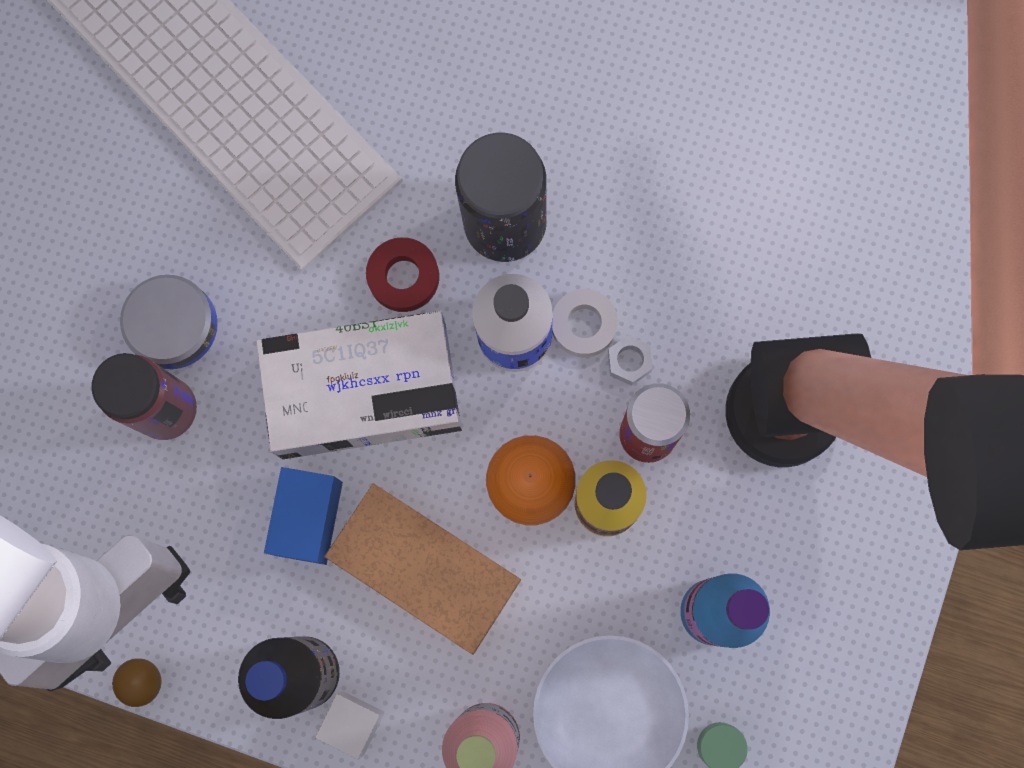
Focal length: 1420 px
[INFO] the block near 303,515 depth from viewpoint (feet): 4.1
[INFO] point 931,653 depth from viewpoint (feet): 6.6
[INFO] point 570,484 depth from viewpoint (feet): 4.1
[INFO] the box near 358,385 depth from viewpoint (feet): 4.2
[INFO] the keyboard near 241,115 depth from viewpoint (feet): 4.5
